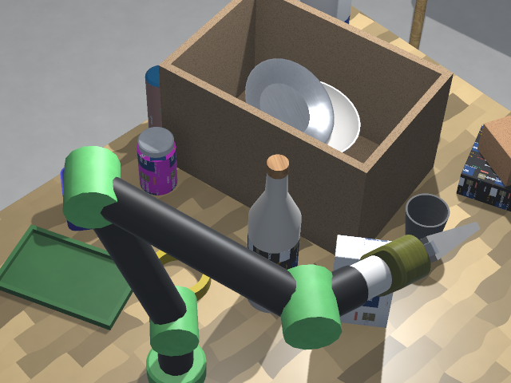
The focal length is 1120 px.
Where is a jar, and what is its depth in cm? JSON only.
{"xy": [157, 161], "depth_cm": 178.2}
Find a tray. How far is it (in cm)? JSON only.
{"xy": [65, 277], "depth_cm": 173.5}
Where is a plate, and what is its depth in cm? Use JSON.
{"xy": [291, 96], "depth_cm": 183.8}
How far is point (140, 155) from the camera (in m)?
1.790
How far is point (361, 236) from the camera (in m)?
1.730
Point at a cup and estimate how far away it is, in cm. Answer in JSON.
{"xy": [425, 215], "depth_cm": 177.7}
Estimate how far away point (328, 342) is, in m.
1.258
